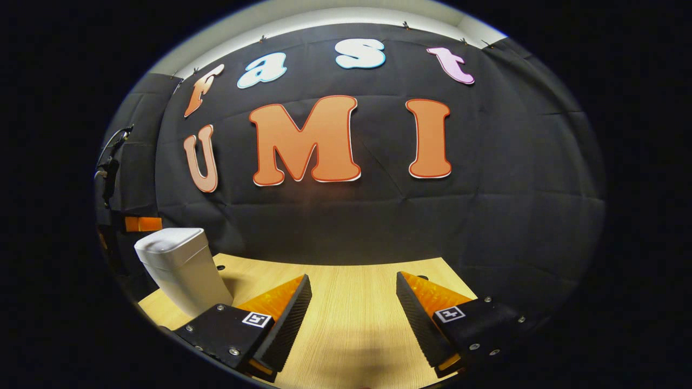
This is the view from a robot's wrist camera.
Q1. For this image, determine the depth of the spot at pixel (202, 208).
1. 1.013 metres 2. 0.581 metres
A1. 2. 0.581 metres

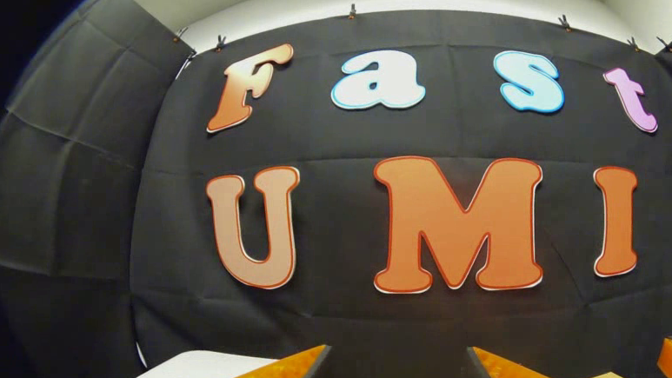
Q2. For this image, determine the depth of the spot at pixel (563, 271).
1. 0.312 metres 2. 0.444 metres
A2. 2. 0.444 metres

